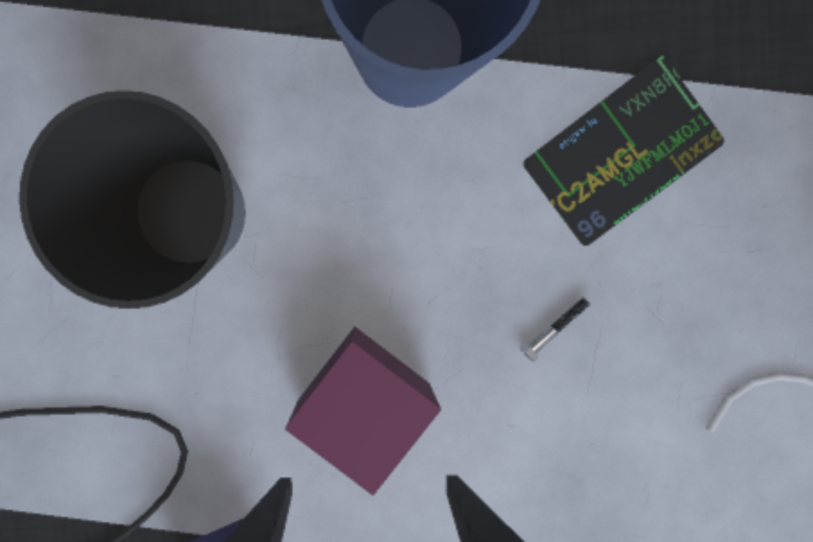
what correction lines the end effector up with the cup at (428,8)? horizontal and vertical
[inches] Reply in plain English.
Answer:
About 1.2 inches to the right and 6.9 inches up.
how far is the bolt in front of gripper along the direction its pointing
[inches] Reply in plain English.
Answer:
Estimated 5.4 inches.
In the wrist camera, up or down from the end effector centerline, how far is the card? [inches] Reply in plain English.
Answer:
Approximately 4.2 inches up.
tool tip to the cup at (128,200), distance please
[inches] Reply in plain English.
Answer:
I estimate 7.7 inches.
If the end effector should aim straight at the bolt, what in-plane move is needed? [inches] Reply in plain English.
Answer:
Approximately 3.7 inches to the right and 0.7 inches up.
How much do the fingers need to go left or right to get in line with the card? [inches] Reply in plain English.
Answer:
Around 5.1 inches to the right.
